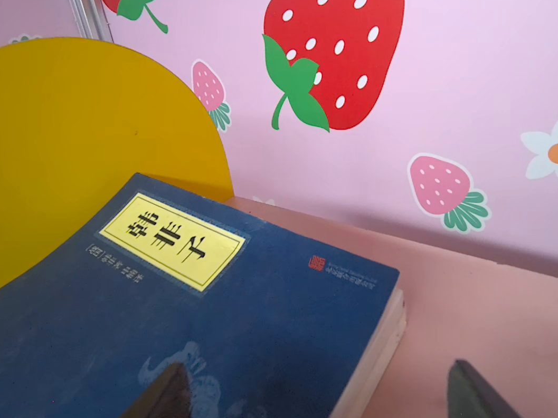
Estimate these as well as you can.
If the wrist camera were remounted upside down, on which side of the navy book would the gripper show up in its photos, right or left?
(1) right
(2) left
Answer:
(2)
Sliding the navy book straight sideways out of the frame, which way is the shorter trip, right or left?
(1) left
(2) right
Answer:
(1)
